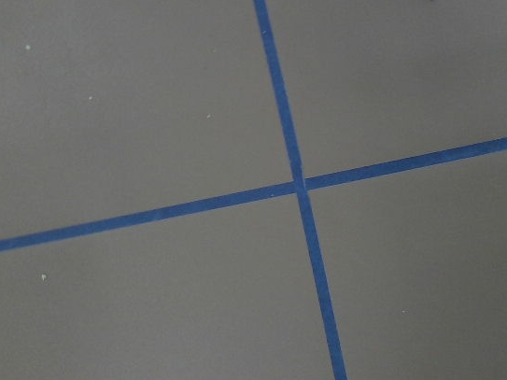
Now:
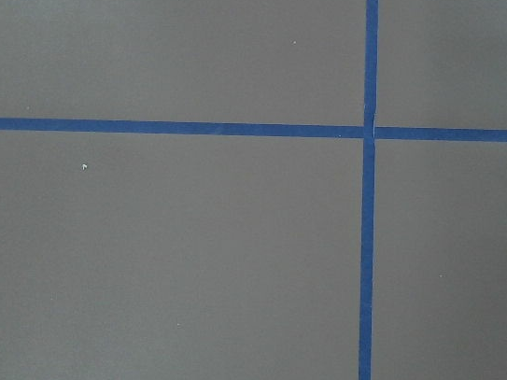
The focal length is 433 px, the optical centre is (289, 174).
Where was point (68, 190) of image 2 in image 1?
[35, 303]
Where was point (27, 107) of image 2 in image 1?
out of view
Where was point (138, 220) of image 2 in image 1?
[103, 318]
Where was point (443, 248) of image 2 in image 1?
[398, 283]
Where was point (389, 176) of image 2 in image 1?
[330, 224]
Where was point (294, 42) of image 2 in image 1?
[209, 115]
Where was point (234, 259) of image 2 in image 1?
[200, 335]
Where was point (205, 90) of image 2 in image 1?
[136, 180]
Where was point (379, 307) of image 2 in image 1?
[349, 354]
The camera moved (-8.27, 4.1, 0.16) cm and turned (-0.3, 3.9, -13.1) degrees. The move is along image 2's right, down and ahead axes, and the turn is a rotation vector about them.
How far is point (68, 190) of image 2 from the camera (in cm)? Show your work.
In image 1: (35, 303)
Lens distortion: small
Without the rotation = (35, 303) rotated by (0.3, -3.9, 13.1) degrees = (-30, 239)
Shift in x = -30 - 68 = -98 px
Pixels from centre = -30 - 289 = -319 px
Depth = (focal length * move right - pixels from centre * move ahead) / shift = (433 * (-8.27) - (-319) * 0.16) / (-98) = (-3580.91 - (-51.04)) / (-98) = -3529.87 / (-98) = 36.0 cm
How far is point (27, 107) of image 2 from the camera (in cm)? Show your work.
In image 1: out of view, so can't triangulate
Depth ~ 35.8 cm
